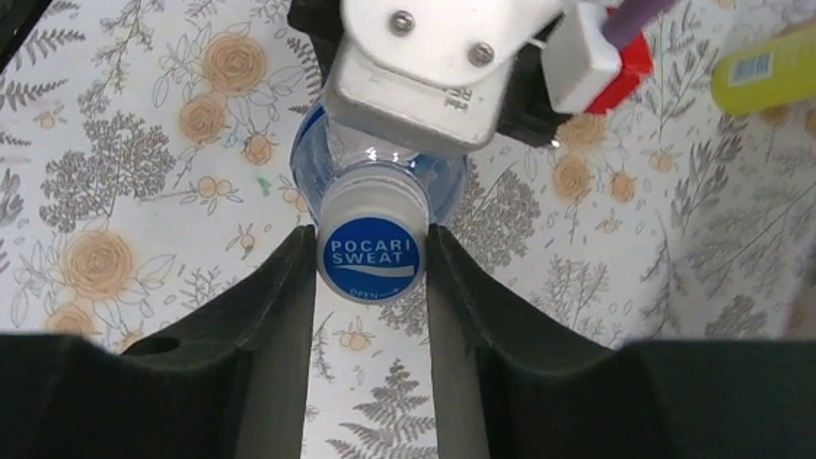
what depth is the yellow bottle at column 787, row 69 at
Answer: 36.0 cm
Estimate the straight-line distance from the gripper tips to the label at column 372, row 258.
Answer: 1.2 cm
How big is the sideways gap from the hand to the yellow bottle at column 787, row 69, and which way?
Answer: right: 26.1 cm
